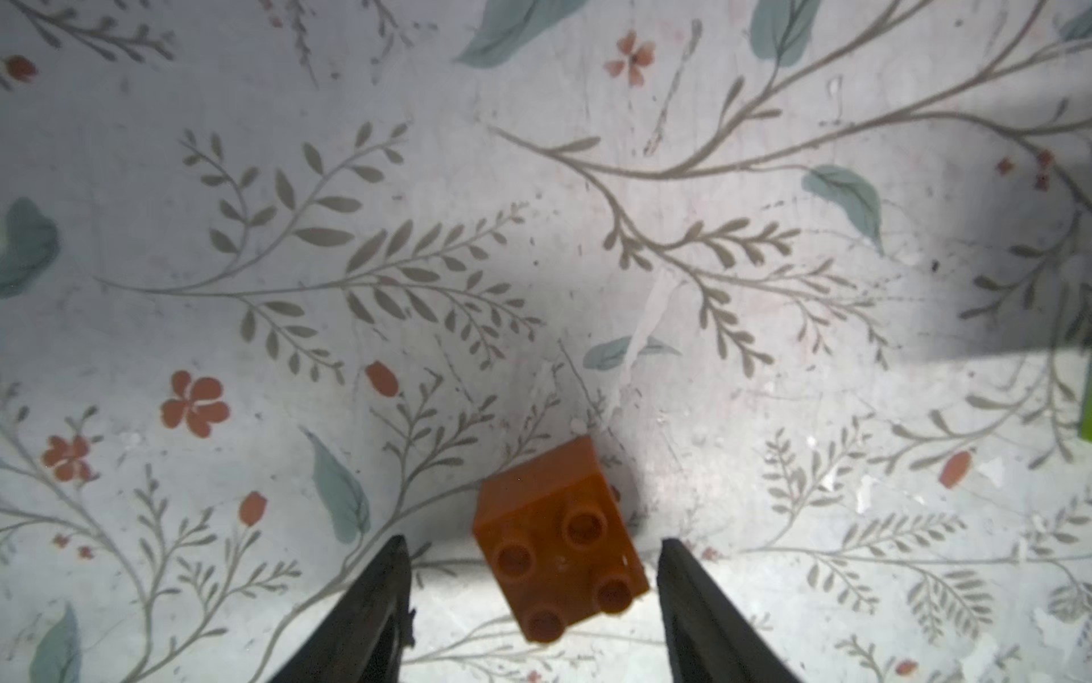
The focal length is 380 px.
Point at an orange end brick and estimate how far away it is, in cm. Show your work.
Position in the image: (551, 534)
Opposite edges: (492, 570), (620, 516)
Size in pixels = sqrt((620 - 492)^2 + (570 - 516)^2) = 139 px
Real size: about 2.9 cm
Distance from the camera = focal length * real size / size in pixels = 380 * 2.9 / 139 = 7.9 cm
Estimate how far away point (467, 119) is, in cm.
8.8
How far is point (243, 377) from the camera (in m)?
0.096
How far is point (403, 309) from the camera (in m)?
0.095
